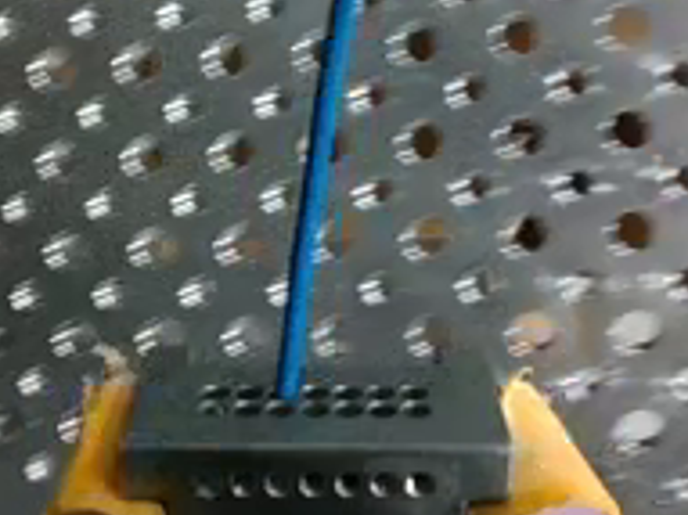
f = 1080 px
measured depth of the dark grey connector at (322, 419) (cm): 11.5
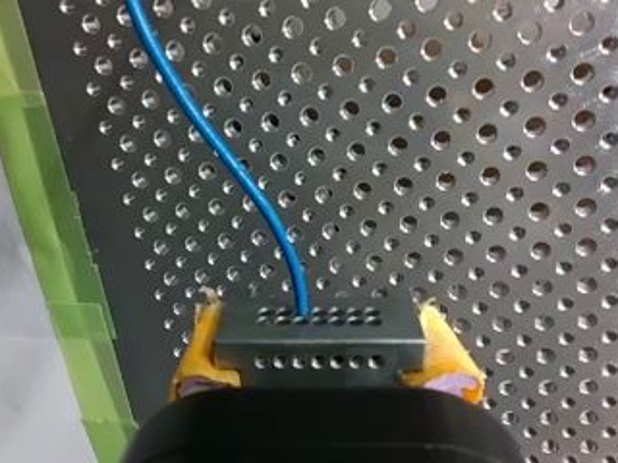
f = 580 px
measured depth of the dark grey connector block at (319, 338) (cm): 11.1
